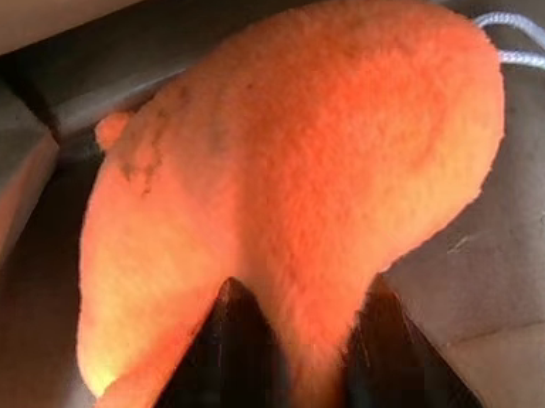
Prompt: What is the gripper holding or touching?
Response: a fuzzy orange plush

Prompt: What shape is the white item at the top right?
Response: a thin cord loop

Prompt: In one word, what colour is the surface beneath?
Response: Grey

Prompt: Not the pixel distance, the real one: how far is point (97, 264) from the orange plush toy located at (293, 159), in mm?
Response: 52

